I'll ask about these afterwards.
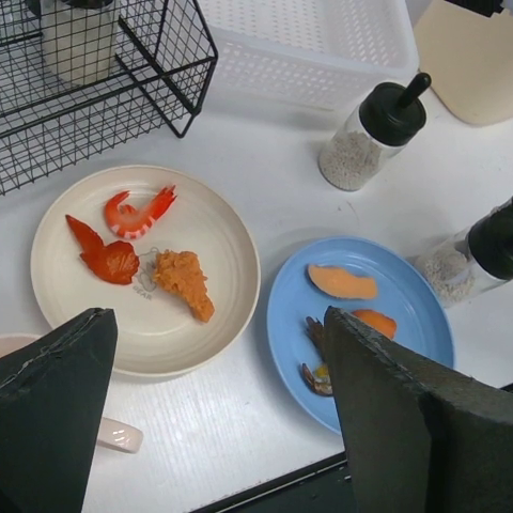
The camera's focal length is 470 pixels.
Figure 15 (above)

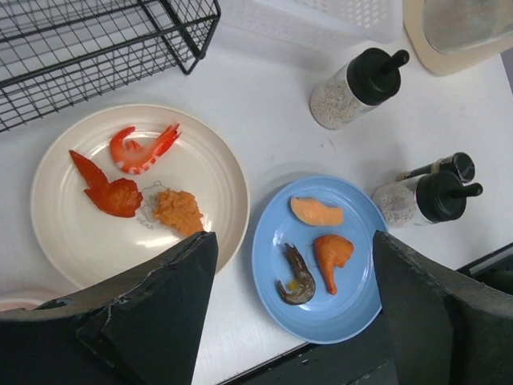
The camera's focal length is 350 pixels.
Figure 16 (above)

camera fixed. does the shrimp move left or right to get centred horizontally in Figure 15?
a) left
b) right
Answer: b) right
